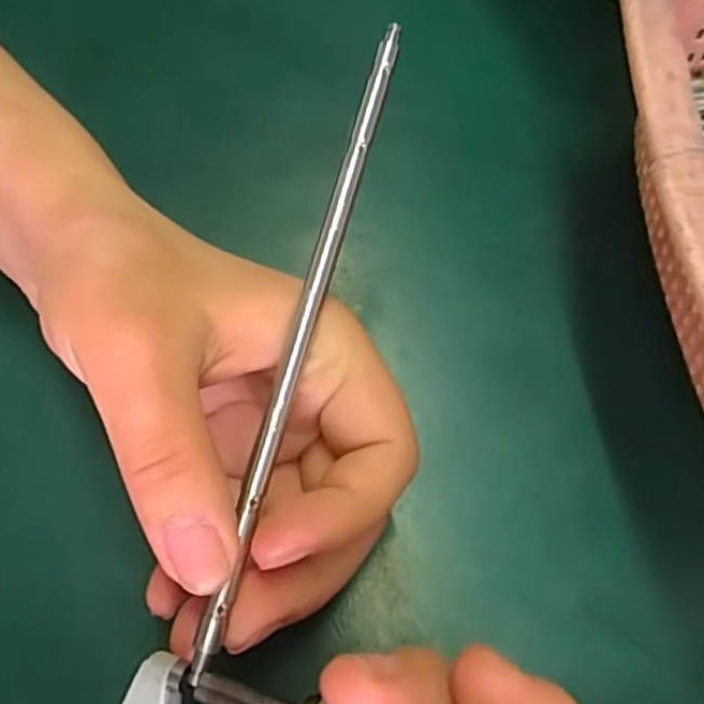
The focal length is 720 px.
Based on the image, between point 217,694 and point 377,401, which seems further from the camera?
point 377,401

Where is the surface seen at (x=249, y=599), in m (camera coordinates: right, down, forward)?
(-0.022, 0.053, 0.154)

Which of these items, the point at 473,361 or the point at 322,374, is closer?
the point at 322,374

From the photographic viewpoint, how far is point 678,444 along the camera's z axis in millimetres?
222

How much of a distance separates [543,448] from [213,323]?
11.8 centimetres

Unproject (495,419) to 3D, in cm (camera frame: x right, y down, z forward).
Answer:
(4.6, 2.2, 23.4)

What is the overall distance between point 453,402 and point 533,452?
0.029 m

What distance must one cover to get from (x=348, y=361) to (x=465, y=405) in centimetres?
7.6

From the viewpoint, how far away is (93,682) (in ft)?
0.658

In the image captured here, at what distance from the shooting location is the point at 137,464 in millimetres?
145

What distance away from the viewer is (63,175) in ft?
0.605

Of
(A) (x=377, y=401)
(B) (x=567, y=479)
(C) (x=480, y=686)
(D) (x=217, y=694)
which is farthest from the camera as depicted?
(B) (x=567, y=479)

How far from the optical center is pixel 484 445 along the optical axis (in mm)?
230

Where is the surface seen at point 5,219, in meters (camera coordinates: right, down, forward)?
(-0.091, -0.035, 0.190)

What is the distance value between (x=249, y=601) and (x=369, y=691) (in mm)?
38

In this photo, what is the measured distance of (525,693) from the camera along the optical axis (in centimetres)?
12.3

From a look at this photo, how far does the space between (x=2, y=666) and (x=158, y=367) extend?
0.118 m

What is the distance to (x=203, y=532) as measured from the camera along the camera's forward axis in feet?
0.487

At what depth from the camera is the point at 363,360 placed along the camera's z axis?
17.2 centimetres

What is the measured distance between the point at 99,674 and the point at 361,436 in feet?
0.355

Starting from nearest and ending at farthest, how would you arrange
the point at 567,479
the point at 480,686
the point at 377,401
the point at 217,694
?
the point at 480,686, the point at 217,694, the point at 377,401, the point at 567,479

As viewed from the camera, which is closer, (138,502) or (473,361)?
(138,502)

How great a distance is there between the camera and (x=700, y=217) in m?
0.169
